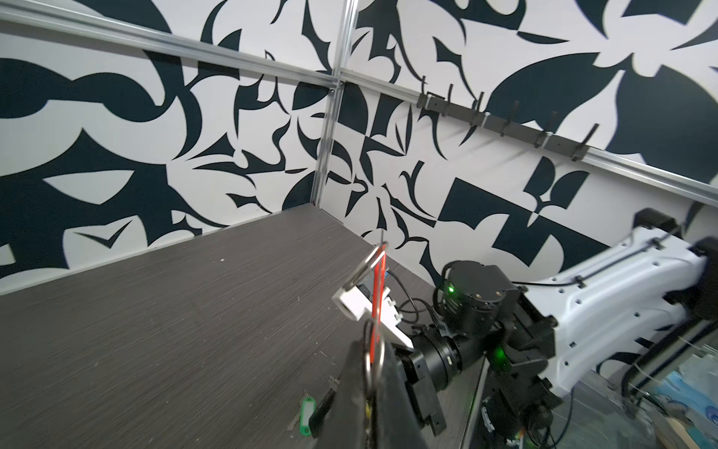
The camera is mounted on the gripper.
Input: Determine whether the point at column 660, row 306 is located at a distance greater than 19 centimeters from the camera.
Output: Yes.
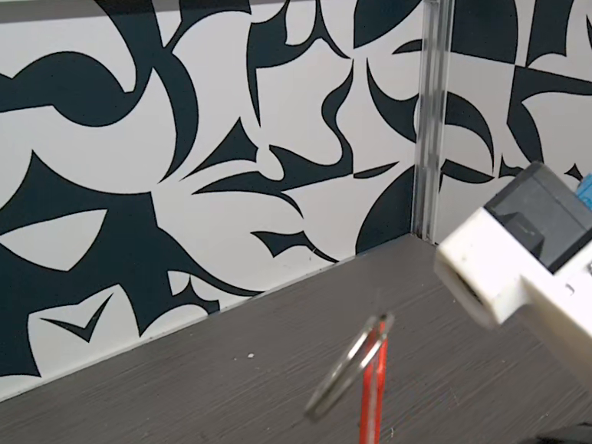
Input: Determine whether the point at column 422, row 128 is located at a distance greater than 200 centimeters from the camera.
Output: No.
